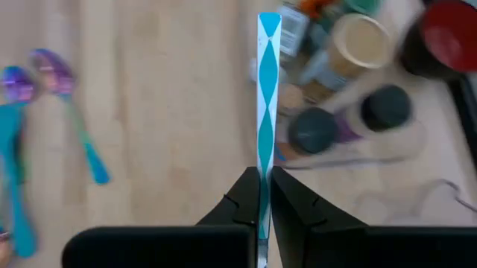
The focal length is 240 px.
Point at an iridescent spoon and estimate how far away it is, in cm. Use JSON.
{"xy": [50, 65], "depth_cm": 29.3}
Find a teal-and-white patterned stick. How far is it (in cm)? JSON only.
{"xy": [269, 19], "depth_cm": 7.8}
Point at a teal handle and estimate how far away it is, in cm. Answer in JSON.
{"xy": [24, 235], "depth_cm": 25.8}
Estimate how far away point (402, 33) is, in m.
0.40
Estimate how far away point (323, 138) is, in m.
0.22
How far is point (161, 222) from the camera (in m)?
0.29
